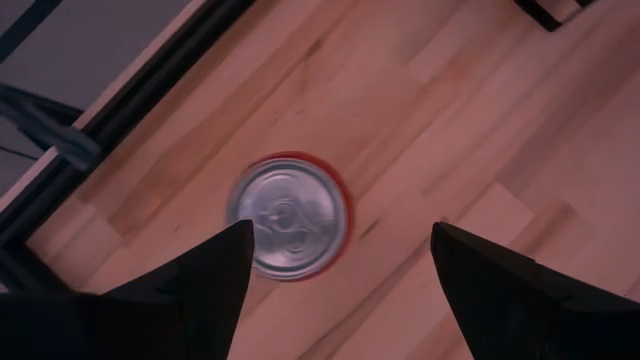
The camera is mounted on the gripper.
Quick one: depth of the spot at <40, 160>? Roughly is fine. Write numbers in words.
Twenty-four centimetres

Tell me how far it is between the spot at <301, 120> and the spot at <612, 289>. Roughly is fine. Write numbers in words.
Twenty-eight centimetres

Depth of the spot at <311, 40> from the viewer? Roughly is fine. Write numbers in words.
Twenty-seven centimetres

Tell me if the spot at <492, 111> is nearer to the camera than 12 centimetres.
No

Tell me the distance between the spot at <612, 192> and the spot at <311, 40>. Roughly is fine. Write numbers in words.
Twenty-seven centimetres

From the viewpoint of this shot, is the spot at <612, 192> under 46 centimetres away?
Yes

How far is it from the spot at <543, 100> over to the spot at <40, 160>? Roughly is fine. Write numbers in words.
Forty centimetres

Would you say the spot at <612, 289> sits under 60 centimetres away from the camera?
Yes

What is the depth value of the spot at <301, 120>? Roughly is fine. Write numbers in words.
Twenty-six centimetres

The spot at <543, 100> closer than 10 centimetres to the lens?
No

